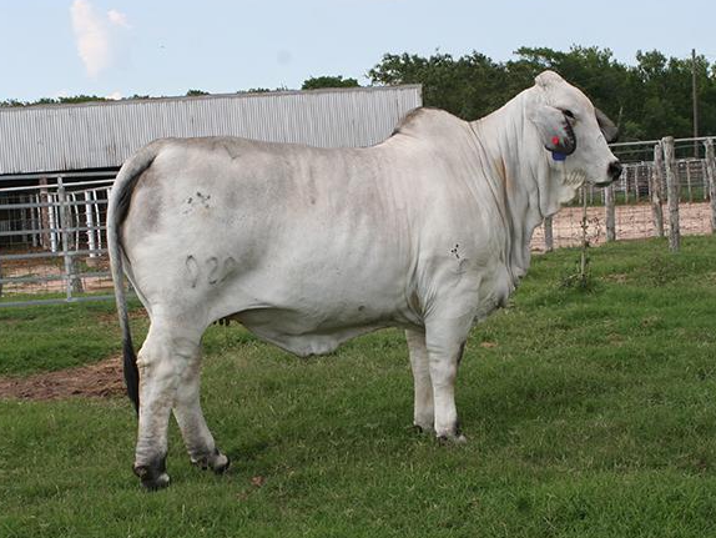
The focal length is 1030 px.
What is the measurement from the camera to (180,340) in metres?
5.43

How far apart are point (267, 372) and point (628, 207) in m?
26.1

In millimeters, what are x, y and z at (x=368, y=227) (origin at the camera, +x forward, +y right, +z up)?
(5851, 60, 234)

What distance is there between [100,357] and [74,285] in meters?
6.70

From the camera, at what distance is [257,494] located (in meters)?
5.34

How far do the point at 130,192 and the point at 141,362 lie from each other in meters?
0.92

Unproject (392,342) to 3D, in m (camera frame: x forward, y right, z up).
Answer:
(9.62, 0.32, -0.69)

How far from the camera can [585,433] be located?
20.0 feet

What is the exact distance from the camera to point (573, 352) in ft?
28.1

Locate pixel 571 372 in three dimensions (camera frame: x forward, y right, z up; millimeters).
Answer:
(7717, 1608, -778)

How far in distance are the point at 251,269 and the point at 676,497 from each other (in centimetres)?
246

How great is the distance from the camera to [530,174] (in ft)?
21.7

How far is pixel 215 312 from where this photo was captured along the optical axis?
18.2 feet

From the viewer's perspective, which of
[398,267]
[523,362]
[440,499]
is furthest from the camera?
[523,362]

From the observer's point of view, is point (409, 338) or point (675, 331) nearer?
point (409, 338)

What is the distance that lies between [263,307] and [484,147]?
191 cm

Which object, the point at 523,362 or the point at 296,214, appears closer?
the point at 296,214

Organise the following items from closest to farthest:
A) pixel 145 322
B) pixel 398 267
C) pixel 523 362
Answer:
pixel 398 267 → pixel 523 362 → pixel 145 322

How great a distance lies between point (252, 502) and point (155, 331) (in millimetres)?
1028

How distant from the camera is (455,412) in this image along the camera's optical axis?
6193 mm

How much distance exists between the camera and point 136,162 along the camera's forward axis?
18.2 feet

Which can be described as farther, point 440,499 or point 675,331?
point 675,331

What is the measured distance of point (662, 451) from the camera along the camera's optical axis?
568 cm
